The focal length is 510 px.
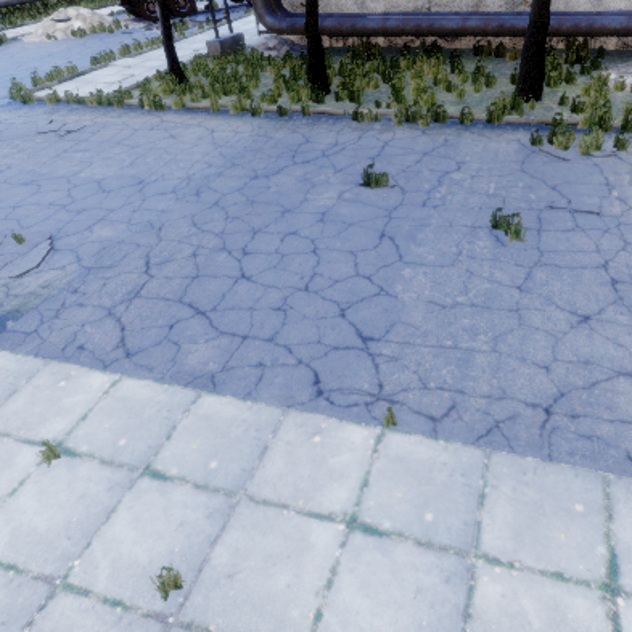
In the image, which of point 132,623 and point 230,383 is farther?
point 230,383

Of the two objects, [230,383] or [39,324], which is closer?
[230,383]

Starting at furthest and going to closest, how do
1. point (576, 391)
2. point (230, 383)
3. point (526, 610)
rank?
point (230, 383), point (576, 391), point (526, 610)

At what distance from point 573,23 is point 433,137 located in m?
7.52

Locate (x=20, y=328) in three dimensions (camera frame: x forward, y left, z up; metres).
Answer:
(7.01, 3.65, -0.13)

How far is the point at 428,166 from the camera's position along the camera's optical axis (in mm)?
9603

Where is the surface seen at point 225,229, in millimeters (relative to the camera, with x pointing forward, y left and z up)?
(8488, 1402, 1430)

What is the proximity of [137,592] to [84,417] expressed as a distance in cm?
207

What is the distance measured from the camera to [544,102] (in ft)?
39.1

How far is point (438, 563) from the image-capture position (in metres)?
3.96

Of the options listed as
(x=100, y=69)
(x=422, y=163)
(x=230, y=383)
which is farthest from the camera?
(x=100, y=69)

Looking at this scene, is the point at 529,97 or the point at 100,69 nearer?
the point at 529,97

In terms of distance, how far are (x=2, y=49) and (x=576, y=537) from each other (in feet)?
93.4

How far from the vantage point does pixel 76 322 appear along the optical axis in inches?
275

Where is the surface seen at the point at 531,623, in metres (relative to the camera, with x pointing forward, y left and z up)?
(3.55, -1.51, -2.11)

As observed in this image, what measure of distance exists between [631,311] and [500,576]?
12.1 ft

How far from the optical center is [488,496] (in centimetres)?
430

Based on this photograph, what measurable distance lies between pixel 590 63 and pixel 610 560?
14.7 m

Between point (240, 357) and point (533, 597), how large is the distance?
12.2ft

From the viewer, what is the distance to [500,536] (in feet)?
13.2

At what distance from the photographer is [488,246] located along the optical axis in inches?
283

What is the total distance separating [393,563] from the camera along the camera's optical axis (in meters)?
4.02

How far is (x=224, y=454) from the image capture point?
16.5 feet
